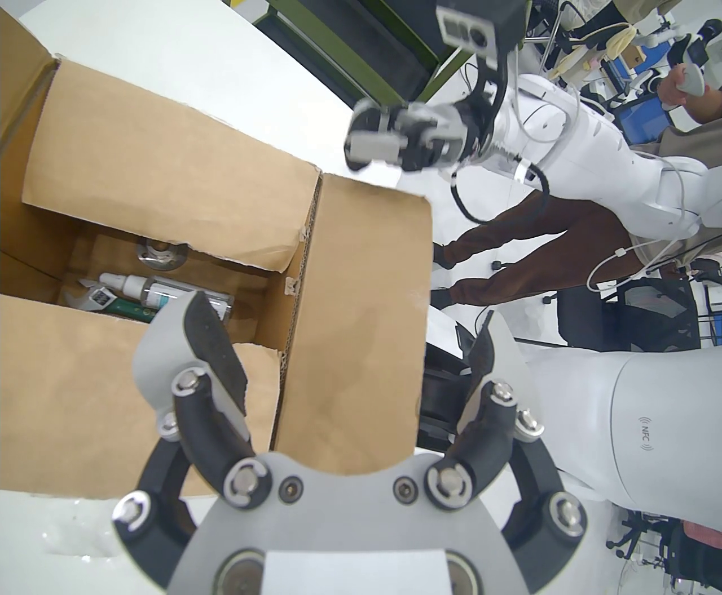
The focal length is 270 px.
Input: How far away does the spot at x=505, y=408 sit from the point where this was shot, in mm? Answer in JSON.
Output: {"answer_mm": 77}
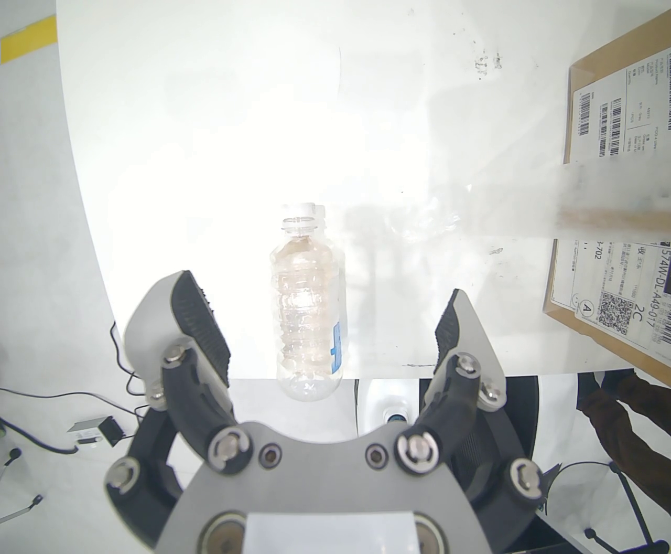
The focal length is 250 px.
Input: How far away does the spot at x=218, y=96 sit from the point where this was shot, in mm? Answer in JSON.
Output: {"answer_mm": 224}
